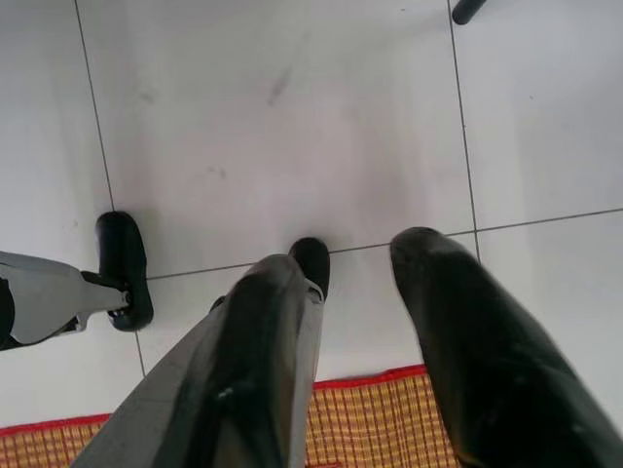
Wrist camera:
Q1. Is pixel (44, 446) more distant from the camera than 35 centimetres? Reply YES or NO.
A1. YES

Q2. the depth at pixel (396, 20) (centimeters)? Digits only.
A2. 62.3

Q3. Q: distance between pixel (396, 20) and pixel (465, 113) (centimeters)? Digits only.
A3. 18.4

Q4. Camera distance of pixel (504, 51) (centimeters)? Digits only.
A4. 61.2

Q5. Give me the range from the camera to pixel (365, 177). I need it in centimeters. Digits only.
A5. 63.1

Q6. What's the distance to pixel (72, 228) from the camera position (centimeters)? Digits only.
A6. 66.0

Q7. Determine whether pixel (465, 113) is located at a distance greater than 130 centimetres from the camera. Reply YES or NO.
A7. NO

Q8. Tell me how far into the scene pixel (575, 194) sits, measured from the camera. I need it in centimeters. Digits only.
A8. 62.0

